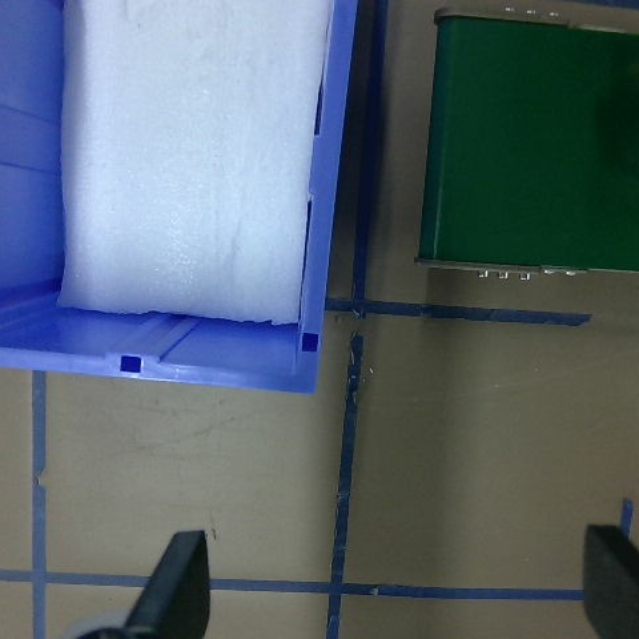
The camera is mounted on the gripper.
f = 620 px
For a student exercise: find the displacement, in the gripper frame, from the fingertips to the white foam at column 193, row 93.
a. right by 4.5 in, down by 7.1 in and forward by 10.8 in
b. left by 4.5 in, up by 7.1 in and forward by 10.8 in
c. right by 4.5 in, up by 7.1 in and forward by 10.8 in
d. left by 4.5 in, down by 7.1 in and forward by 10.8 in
b. left by 4.5 in, up by 7.1 in and forward by 10.8 in
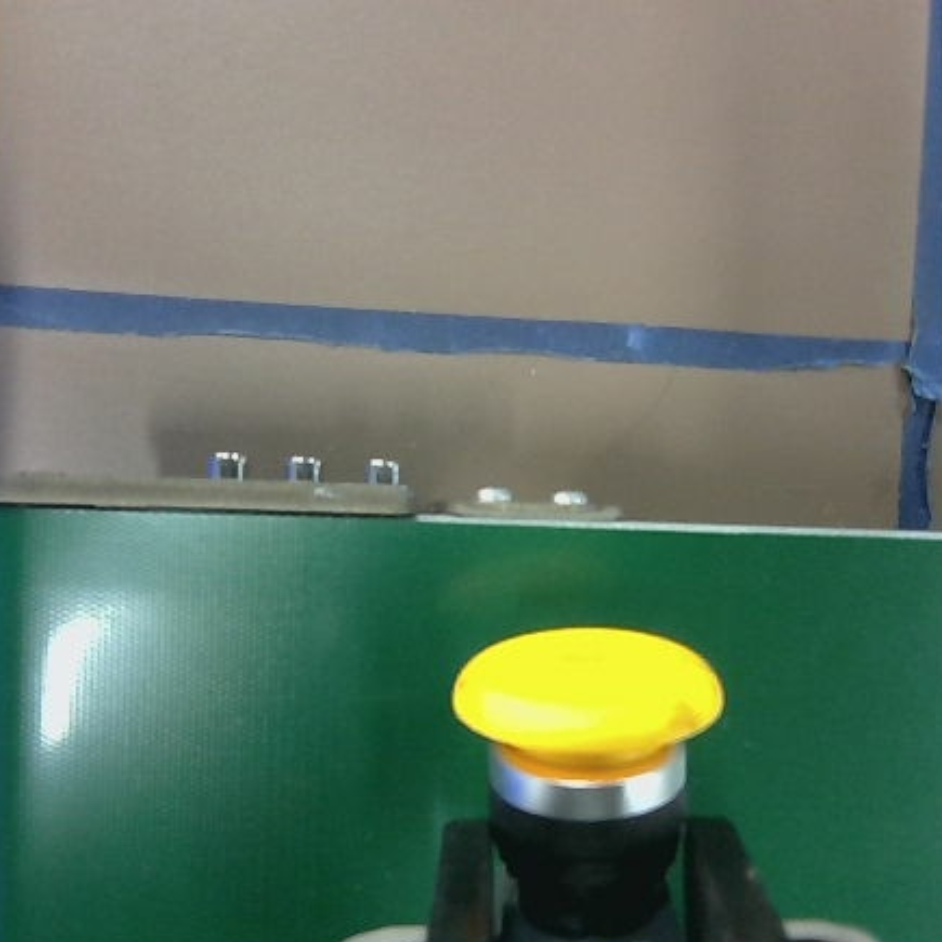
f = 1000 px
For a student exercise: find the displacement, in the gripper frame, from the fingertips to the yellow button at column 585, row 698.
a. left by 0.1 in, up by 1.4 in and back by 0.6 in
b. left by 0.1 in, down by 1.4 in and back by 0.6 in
a. left by 0.1 in, up by 1.4 in and back by 0.6 in
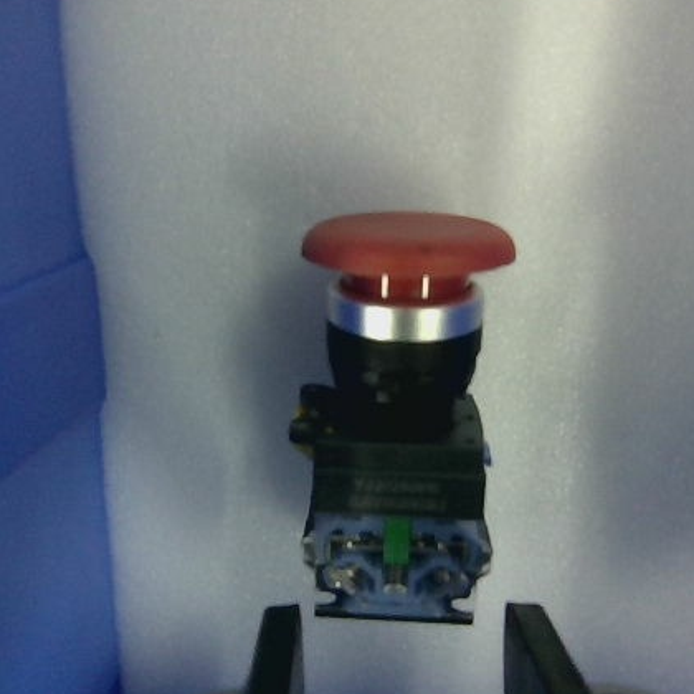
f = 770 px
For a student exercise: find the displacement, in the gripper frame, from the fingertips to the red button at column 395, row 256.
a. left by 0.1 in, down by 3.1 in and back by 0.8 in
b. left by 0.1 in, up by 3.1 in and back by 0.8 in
b. left by 0.1 in, up by 3.1 in and back by 0.8 in
